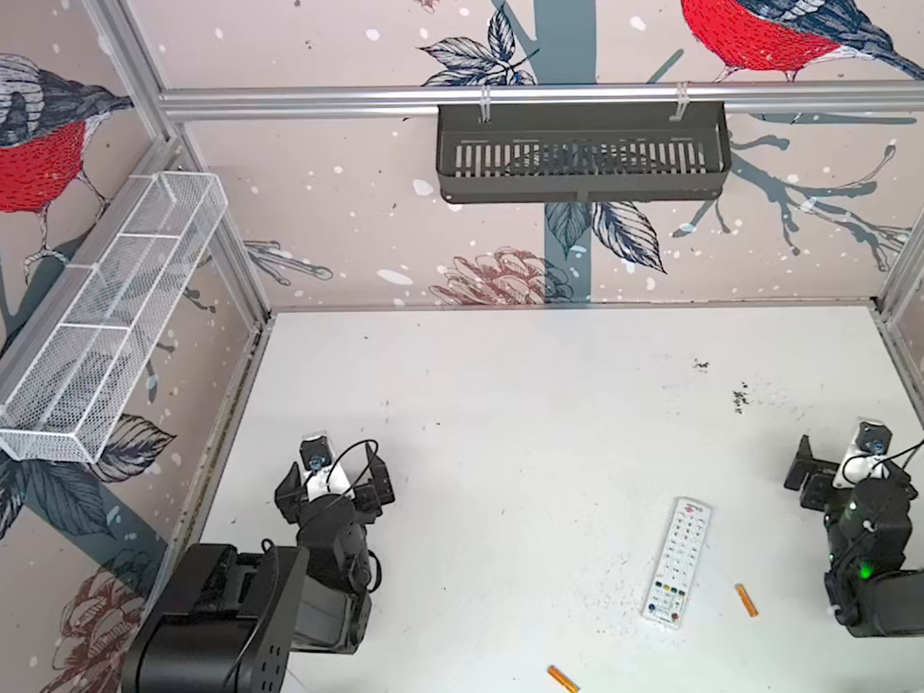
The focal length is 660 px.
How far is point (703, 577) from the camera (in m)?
0.907
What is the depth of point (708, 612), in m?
0.874
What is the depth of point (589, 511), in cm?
97.2
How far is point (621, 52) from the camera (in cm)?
94.5
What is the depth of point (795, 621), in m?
0.878
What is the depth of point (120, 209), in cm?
88.1
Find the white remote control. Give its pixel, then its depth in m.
(669, 597), 0.870 m
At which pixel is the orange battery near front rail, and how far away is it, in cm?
(552, 670), 82.8 cm
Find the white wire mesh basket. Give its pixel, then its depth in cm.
(72, 396), 72.8 cm
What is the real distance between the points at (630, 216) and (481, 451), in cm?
48.6
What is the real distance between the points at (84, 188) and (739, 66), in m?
0.911
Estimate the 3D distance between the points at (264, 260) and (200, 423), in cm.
31.5
